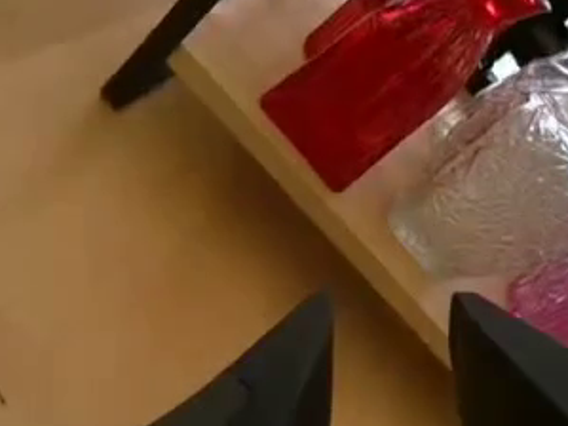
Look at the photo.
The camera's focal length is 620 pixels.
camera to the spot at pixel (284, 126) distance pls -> 25.8 centimeters
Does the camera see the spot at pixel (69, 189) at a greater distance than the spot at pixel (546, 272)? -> no
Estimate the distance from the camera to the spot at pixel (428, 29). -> 22.9 centimeters
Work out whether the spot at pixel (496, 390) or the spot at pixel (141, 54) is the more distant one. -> the spot at pixel (141, 54)
